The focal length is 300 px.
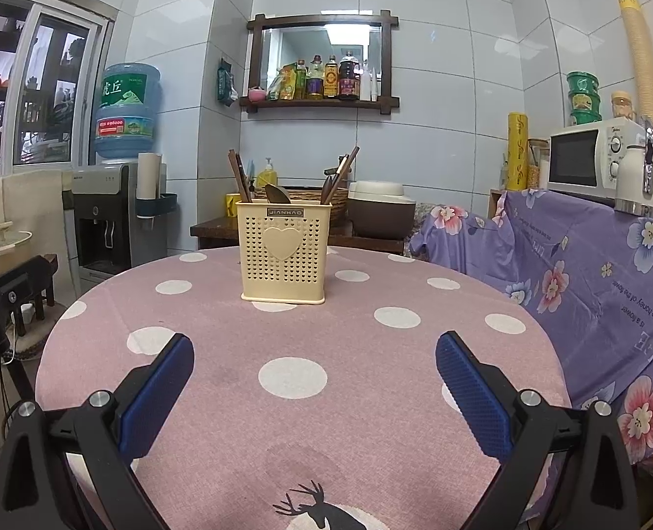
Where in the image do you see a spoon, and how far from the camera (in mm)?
(278, 194), 428 mm

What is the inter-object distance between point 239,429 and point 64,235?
1202 mm

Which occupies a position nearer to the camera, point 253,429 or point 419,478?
point 419,478

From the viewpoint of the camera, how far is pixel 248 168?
1.395 m

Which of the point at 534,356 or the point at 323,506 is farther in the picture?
the point at 534,356

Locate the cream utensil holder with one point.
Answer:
(283, 251)

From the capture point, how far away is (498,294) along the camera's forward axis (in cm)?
53.0

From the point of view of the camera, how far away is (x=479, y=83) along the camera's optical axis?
1.169 meters

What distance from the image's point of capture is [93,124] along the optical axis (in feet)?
3.012

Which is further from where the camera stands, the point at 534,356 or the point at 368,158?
the point at 368,158

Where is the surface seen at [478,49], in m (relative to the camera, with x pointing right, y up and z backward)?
(0.794, 1.080, -1.109)

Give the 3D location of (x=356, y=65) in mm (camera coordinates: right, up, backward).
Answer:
(145, 904, -1154)

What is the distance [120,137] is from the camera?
0.849m

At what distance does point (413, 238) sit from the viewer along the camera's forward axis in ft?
3.282

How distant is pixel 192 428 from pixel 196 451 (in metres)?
0.027

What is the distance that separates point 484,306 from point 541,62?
1318 millimetres

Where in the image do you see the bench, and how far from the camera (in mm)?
(364,423), 234 mm

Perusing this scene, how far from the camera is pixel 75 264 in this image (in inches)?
37.02

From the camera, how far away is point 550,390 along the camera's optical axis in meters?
0.246

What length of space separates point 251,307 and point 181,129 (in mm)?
966
